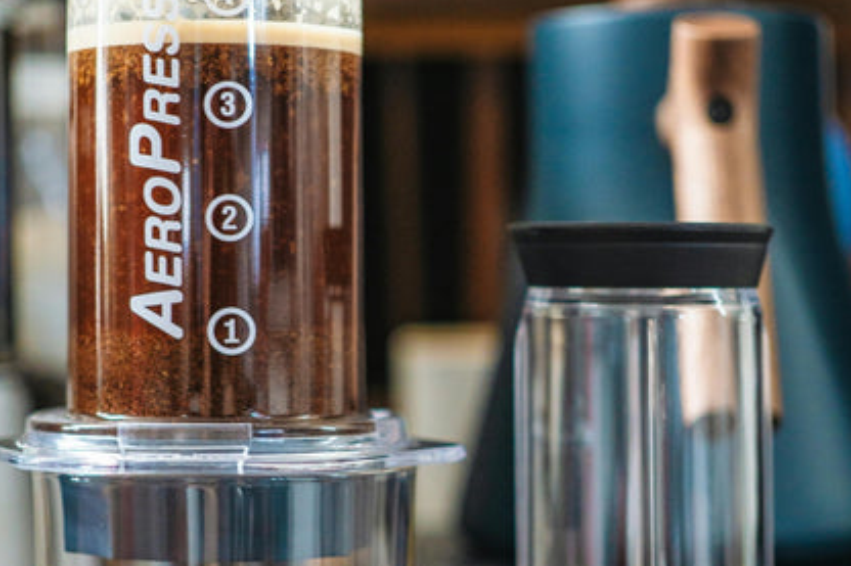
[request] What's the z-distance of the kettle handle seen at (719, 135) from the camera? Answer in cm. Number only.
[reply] 73.0
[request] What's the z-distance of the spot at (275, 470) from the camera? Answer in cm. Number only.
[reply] 62.2
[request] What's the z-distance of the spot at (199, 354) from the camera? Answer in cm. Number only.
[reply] 62.1
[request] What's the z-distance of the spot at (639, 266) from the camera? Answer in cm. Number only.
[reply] 65.8
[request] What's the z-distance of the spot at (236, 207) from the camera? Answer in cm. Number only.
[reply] 62.0
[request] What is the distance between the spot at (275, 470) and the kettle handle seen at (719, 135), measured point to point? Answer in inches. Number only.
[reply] 7.5
